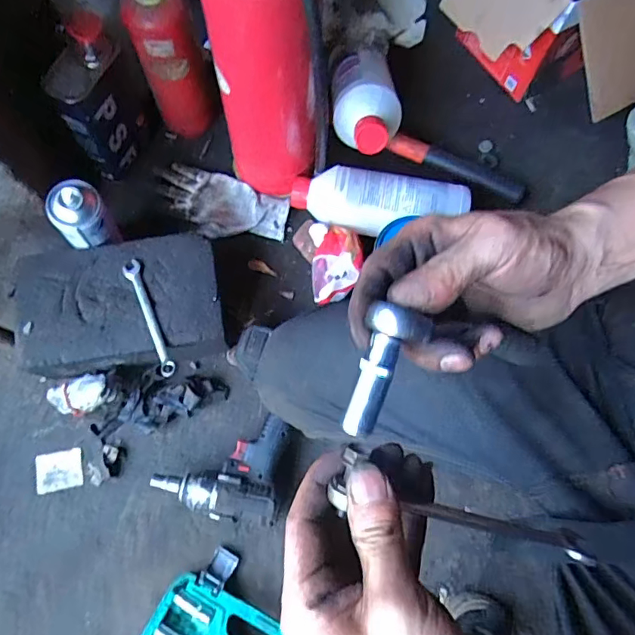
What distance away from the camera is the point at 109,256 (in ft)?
2.230

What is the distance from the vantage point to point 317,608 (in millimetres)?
224

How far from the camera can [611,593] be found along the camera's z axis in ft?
1.174

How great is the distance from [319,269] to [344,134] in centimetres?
19.9

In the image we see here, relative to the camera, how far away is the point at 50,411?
2.306 feet

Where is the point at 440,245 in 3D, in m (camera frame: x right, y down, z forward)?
(0.068, -0.040, 0.279)

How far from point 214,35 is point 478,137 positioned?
50.9 cm

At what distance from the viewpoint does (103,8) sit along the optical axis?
63.6cm

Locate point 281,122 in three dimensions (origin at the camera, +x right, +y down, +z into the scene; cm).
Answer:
(-4.8, -26.0, 67.5)

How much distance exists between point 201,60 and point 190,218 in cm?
22.5

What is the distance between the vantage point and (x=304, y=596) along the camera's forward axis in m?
0.227

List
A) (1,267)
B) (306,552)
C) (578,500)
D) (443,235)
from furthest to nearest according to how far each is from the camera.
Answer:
(1,267) → (578,500) → (443,235) → (306,552)

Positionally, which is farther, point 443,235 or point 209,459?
point 209,459

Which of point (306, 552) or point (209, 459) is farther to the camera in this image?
point (209, 459)

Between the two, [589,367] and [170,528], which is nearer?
[589,367]

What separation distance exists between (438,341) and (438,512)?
3.61 inches

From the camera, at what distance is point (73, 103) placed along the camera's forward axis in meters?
0.626

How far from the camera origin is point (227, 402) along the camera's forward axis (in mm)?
720

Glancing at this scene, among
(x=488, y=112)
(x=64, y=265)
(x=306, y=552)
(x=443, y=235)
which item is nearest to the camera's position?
(x=306, y=552)

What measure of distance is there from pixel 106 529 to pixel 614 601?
1.911 feet

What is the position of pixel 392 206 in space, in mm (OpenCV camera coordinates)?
(108, -159, 729)

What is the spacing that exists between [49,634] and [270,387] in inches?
17.07

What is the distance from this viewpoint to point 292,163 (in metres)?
0.749
